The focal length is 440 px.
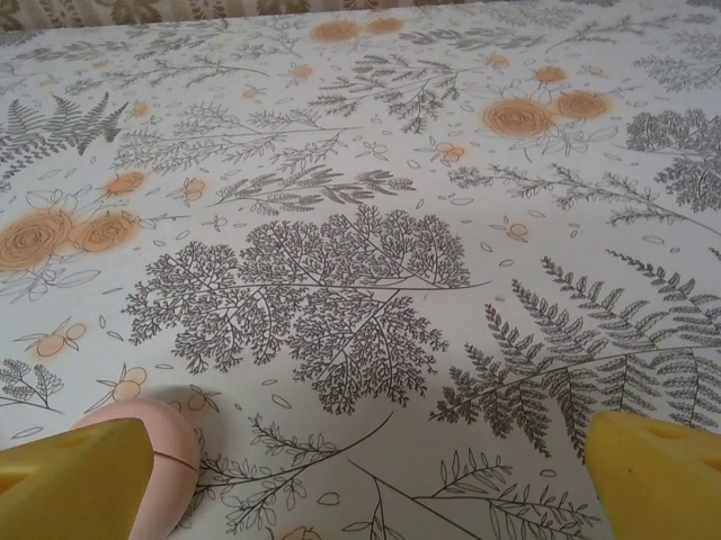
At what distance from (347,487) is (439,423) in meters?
0.04

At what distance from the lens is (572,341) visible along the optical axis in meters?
0.17

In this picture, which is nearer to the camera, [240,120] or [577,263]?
[577,263]

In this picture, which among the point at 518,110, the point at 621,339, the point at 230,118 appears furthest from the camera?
the point at 230,118

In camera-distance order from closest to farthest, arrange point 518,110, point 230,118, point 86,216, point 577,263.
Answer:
point 577,263 < point 86,216 < point 518,110 < point 230,118

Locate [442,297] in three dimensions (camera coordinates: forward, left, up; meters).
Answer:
(0.188, -0.033, -0.012)

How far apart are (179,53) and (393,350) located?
1.063 feet

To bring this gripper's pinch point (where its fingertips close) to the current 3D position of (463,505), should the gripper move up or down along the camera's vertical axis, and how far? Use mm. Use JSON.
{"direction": "down", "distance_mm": 39}

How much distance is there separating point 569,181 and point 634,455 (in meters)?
0.18

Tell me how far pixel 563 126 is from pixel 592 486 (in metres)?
0.20

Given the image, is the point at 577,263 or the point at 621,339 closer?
the point at 621,339

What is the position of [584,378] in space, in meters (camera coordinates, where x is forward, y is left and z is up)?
(0.161, -0.081, -0.040)

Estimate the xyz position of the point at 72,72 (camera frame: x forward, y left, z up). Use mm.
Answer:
(355, 237, 161)

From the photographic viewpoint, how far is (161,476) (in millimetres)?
133

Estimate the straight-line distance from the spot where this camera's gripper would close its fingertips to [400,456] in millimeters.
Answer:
64

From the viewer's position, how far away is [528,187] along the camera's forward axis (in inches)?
8.89

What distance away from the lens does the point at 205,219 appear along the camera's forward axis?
0.23 metres

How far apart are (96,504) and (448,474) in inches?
4.14

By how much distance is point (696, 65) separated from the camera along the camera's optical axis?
0.931ft

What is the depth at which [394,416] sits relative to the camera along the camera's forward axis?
0.519ft

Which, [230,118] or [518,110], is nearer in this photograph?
[518,110]

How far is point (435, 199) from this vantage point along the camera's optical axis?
0.742 ft

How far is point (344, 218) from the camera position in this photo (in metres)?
0.22

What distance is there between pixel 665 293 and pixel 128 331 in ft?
0.75

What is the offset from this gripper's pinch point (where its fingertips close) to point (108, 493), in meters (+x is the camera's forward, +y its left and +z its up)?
(-0.013, 0.048, -0.006)

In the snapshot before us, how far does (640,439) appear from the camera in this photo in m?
0.08

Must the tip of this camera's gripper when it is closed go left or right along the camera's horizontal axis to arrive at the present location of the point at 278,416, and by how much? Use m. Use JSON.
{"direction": "left", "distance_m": 0.033}
